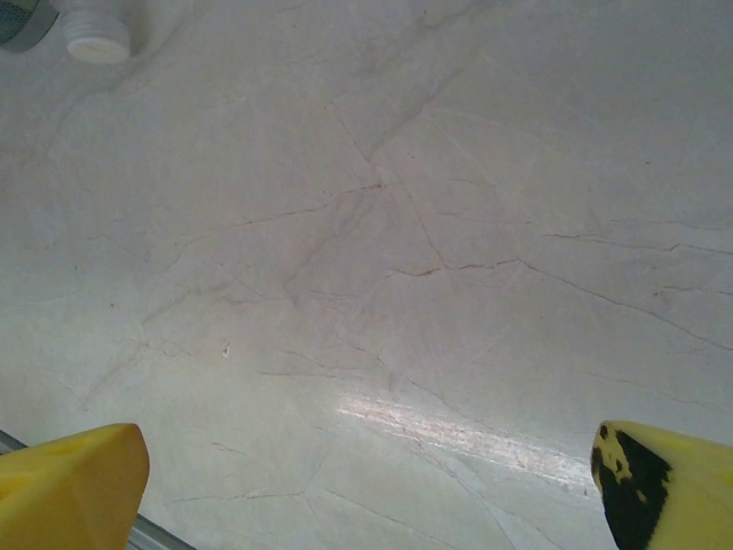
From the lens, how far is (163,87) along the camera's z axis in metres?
0.33

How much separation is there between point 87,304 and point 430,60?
35.2 centimetres

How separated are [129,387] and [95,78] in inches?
10.12

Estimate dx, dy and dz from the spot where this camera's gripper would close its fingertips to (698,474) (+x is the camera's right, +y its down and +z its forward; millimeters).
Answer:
(49, -5, -26)

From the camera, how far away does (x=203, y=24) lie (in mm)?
301

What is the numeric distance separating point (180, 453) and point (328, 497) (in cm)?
13.8

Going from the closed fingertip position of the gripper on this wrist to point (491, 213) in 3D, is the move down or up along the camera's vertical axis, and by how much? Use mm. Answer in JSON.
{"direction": "up", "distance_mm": 65}

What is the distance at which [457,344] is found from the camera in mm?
228

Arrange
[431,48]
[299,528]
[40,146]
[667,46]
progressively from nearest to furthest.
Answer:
[667,46]
[431,48]
[299,528]
[40,146]

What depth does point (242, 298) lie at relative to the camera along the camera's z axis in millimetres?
301

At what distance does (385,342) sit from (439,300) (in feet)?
0.13

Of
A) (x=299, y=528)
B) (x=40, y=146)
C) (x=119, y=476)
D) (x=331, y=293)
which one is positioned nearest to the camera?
(x=119, y=476)

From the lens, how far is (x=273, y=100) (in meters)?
0.28

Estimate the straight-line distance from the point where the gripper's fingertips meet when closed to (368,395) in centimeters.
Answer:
16.7

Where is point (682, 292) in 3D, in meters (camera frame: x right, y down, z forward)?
(0.129, 0.007, 0.179)

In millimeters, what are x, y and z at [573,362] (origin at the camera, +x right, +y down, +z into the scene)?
(95, 39, 201)

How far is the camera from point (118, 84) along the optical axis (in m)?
0.35

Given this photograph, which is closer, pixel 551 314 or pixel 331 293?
pixel 551 314

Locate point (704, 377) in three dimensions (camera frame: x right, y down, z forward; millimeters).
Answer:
(137, 40, 177)

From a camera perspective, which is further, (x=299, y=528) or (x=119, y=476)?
(x=299, y=528)

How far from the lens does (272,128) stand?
278 millimetres

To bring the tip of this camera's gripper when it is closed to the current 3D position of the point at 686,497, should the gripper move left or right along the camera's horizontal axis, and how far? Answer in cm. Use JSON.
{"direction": "right", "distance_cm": 4.7}

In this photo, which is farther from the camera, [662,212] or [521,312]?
[521,312]

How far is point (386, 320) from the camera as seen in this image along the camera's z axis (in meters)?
0.25

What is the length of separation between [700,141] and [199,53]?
293 mm

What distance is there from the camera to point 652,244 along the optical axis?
183 millimetres

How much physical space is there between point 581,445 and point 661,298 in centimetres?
7.4
